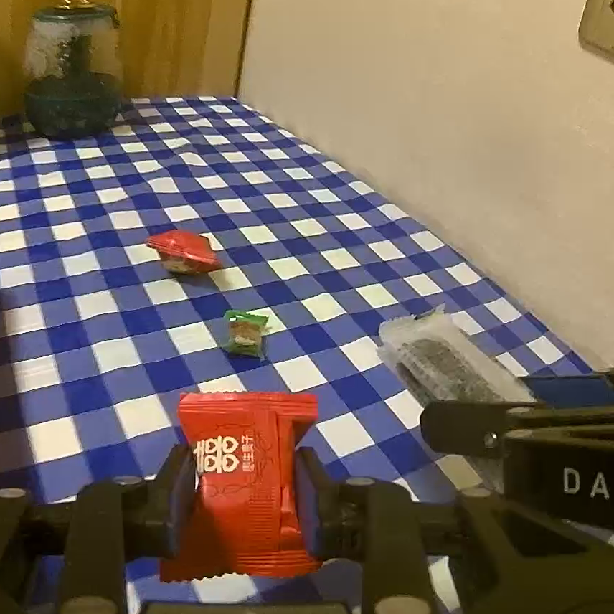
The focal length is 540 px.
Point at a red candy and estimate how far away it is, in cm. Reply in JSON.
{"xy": [182, 250], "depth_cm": 38.8}
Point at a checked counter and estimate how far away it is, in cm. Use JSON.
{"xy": [332, 217], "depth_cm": 53.1}
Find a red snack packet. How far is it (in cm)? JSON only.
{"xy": [242, 483], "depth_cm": 14.2}
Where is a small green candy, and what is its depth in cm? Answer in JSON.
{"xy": [247, 332], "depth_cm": 36.4}
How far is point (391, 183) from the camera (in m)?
0.578
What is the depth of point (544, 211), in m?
0.415
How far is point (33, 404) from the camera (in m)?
0.307
